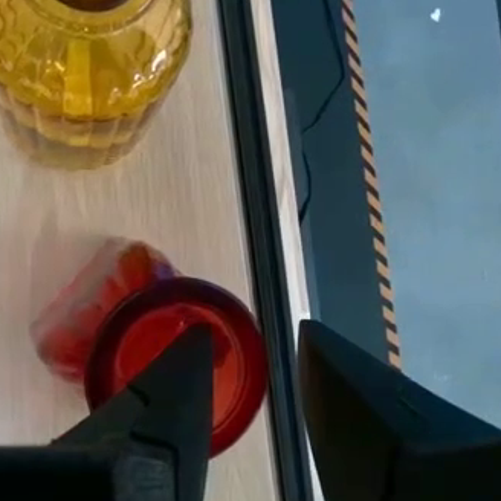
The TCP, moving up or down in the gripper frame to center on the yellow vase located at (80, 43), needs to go 6.3 centimeters up.
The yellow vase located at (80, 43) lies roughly 8.4 centimeters from the fingertips.
